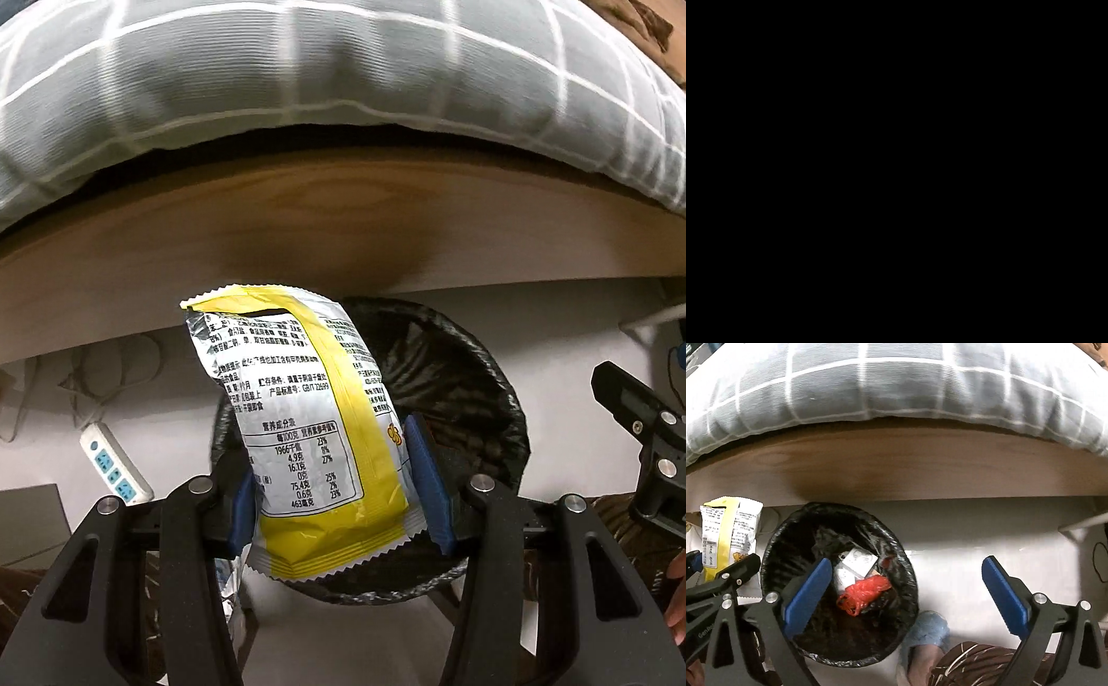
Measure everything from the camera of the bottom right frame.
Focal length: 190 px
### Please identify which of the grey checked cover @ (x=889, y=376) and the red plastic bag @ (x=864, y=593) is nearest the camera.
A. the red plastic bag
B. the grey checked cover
B

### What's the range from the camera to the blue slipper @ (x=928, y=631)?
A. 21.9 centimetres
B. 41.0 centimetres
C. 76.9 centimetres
B

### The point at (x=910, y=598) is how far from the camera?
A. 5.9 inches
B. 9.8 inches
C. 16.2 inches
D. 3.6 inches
B

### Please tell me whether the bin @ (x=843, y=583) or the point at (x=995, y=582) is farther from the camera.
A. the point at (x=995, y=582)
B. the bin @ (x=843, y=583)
B

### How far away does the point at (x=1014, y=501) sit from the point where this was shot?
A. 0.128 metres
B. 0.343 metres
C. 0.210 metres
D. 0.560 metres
D

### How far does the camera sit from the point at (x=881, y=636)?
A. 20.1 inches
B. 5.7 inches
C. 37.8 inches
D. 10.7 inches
D

